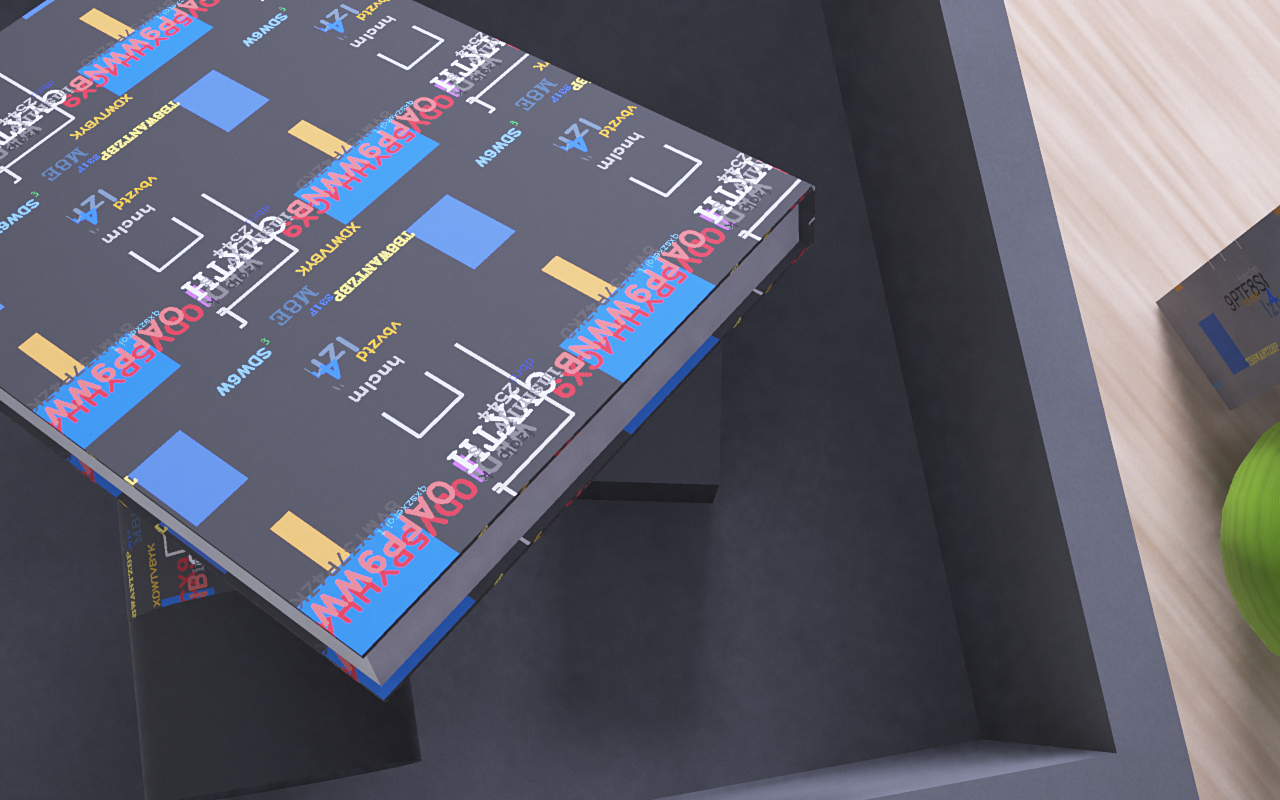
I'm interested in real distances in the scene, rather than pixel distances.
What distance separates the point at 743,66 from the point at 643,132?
16.0cm

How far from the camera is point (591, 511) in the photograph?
1.359 ft

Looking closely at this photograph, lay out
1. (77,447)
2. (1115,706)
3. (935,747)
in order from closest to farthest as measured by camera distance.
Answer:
(77,447) < (1115,706) < (935,747)

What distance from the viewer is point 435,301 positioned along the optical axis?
0.268m

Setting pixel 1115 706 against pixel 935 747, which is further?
pixel 935 747

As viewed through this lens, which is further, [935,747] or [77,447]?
[935,747]

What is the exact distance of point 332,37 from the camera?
0.317 metres

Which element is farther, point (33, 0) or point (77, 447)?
point (33, 0)

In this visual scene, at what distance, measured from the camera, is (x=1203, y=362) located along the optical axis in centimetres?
42.1

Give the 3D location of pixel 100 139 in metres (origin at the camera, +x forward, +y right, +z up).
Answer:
(0.304, -0.110, 0.053)

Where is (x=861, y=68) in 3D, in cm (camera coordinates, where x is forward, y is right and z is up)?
(40.6, 6.0, 9.0)

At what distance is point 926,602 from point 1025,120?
14.9cm

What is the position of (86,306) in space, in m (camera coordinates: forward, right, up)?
(0.275, -0.102, 0.017)

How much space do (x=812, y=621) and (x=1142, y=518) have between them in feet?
0.322

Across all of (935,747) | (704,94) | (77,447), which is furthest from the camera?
(704,94)

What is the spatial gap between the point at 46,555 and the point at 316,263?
0.184 meters

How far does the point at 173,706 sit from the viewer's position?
0.310 meters

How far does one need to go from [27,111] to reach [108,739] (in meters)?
0.178

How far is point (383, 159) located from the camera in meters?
0.292

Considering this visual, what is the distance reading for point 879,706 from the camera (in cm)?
40.3

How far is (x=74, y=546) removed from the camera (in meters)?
0.413

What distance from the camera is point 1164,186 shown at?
43.7 cm

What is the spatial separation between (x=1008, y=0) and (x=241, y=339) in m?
0.280
